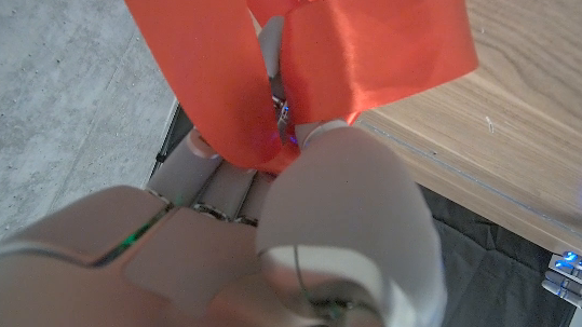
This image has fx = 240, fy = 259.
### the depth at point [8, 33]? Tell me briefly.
Around 12.5 inches.

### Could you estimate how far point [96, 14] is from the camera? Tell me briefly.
Around 16.6 inches.

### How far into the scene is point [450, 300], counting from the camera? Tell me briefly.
About 33.7 inches from the camera.

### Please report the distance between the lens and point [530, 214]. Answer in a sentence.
The depth is 20.3 inches.

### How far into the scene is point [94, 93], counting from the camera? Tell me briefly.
Maybe 19.1 inches.

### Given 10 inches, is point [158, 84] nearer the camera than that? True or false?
False

